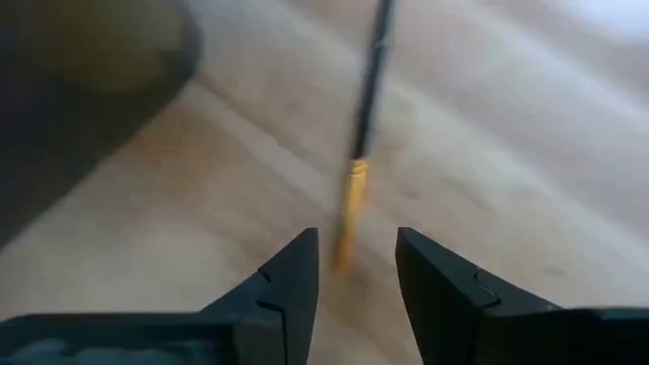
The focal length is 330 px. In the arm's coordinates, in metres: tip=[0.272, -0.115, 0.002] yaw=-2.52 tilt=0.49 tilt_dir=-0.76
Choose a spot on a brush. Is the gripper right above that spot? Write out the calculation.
Brush: at (357, 152)
Where the gripper would land: (363, 236)
Gap right in the image ≈ -0.002 m
Gap up in the image ≈ 0.032 m
Image right, in the arm's axes = (cos(yaw), sin(yaw)) = (cos(-2.52), sin(-2.52)) = (-0.813, -0.582)
Image up, in the arm's axes = (-sin(yaw), cos(yaw)) = (0.582, -0.813)
Move = gap right × image right + gap up × image up = -0.002 × (-0.813, -0.582) + 0.032 × (0.582, -0.813) = (0.020, -0.025) m
New position = tip + move = (0.272, -0.115) + (0.020, -0.025) = (0.292, -0.140) m
Distance to move = √(0.020² + (-0.025)²) = 0.032 m
Lined up (within 0.02 m)? 0.032 ≥ 0.02, so no
